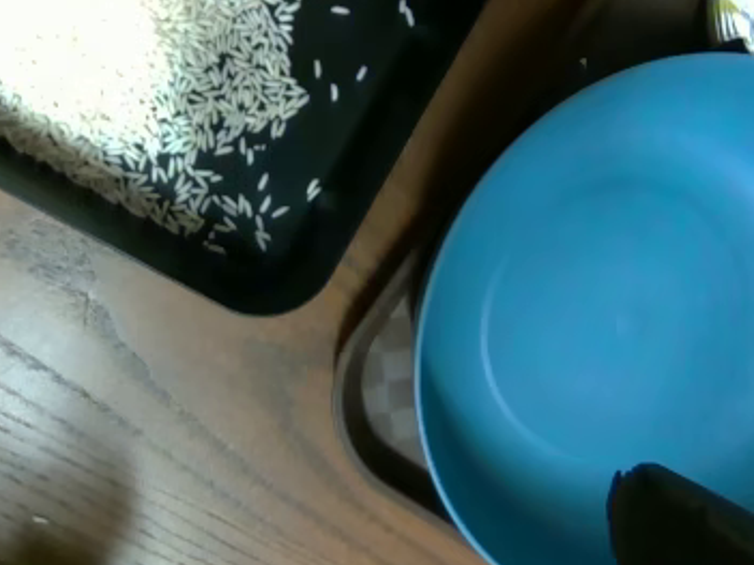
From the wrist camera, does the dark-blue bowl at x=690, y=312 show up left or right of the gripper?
Right.
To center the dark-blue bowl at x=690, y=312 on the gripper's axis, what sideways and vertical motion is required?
16.9 cm to the right, then 7.2 cm down.
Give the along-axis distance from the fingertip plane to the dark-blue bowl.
17.5 cm.
